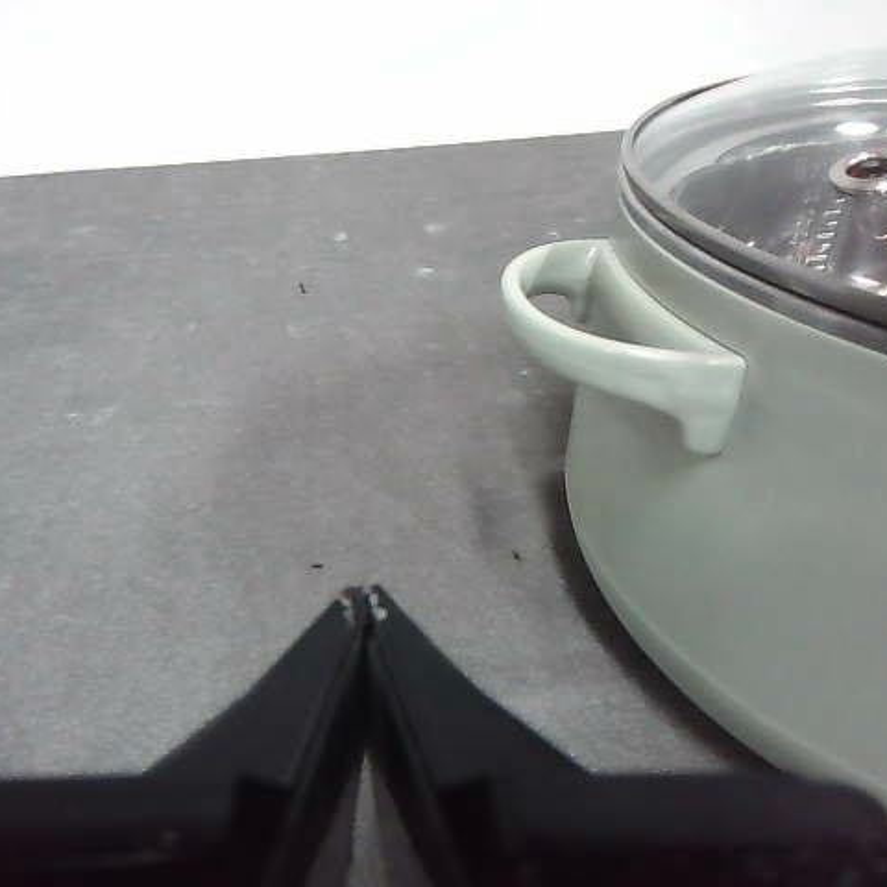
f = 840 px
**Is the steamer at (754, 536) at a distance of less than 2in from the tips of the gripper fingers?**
no

